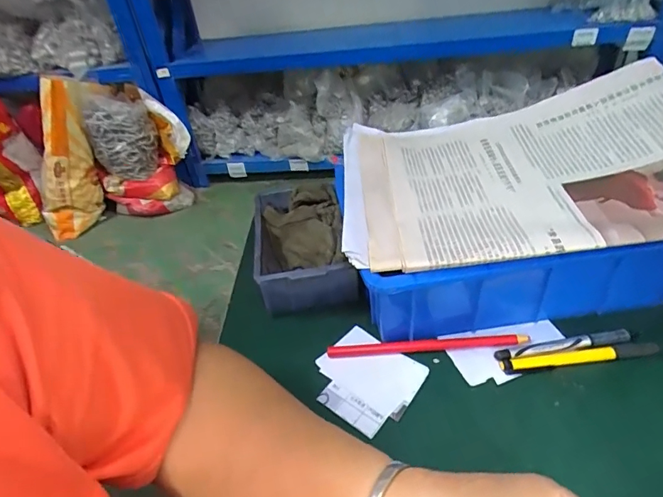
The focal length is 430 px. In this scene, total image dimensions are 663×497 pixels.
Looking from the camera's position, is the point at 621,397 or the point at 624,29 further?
the point at 624,29

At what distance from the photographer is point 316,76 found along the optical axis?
7.018 ft

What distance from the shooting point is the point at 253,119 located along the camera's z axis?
2.70 metres

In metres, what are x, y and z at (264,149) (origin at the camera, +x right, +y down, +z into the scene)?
(-0.390, -0.575, 2.492)

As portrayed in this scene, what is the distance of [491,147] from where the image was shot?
0.41 metres

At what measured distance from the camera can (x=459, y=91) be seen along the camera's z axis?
5.719 feet

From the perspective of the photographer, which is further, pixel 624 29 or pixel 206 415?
pixel 624 29

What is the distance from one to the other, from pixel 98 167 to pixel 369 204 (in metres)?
2.47

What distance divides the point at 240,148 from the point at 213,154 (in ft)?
0.57

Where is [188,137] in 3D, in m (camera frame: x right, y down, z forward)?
(-0.892, -0.693, 2.681)

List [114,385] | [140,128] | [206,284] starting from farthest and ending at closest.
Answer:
[140,128], [206,284], [114,385]

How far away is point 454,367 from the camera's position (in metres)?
0.35

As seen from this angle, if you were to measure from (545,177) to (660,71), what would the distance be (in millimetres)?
139

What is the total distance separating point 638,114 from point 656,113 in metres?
0.01

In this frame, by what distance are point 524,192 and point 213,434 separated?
11.76 inches

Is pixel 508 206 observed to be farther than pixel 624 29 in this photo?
No

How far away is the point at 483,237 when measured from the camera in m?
0.32

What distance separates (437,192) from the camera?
375 mm

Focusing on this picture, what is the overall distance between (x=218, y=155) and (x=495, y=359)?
8.239 feet

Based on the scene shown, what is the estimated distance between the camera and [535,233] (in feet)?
1.03

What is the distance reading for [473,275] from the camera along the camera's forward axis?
0.32 m

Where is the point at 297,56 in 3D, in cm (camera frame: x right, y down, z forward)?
(-20.0, -112.3, 252.3)

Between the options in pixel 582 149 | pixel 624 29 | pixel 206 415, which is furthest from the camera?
pixel 624 29
